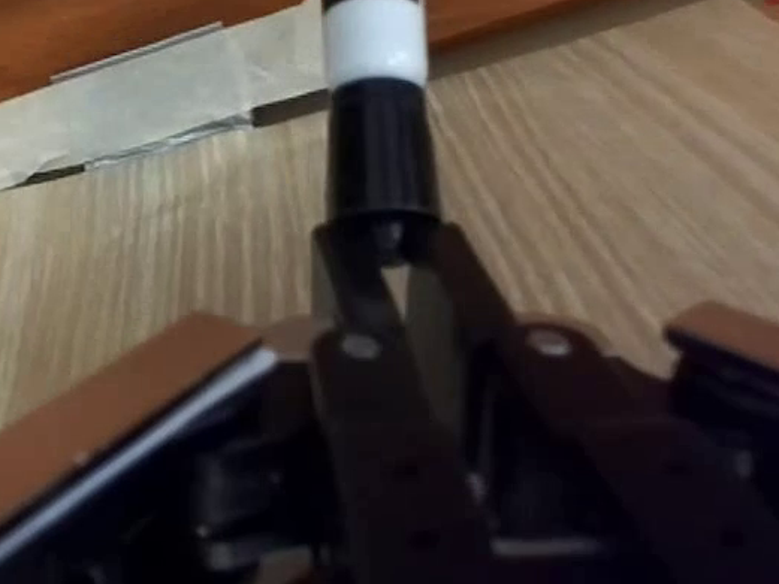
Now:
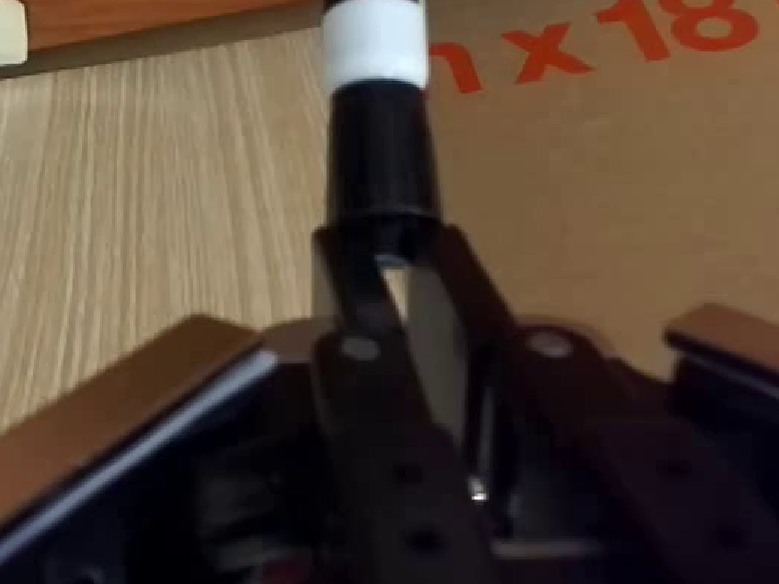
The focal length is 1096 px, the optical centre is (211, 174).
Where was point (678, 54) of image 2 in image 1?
out of view
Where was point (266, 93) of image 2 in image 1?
[669, 62]
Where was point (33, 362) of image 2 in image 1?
hidden
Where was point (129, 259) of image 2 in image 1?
[567, 234]
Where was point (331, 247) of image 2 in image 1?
on the gripper
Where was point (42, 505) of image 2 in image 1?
on the gripper
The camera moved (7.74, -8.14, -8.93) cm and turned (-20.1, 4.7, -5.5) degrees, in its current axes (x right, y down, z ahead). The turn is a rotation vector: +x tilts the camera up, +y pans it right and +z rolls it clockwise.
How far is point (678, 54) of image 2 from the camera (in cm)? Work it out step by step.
Match in image 1: out of view, so can't triangulate
Depth by eye: about 31.4 cm
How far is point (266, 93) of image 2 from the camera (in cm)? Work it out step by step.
Match in image 1: (669, 62)
Lens distortion: small
With the camera's turn undone = (669, 62) rotated by (20.1, -4.7, 5.5) degrees = (632, -302)
Shift in y = -302 - 93 = -395 px
Pixels from centre = -302 - 174 = -476 px
Depth = (focal length * move down - pixels from centre * move ahead) / shift = (1096 * (-8.14) - (-476) * (-8.93)) / (-395) = (-8921.44 - 4250.68) / (-395) = -13172.12 / (-395) = 33.3 cm
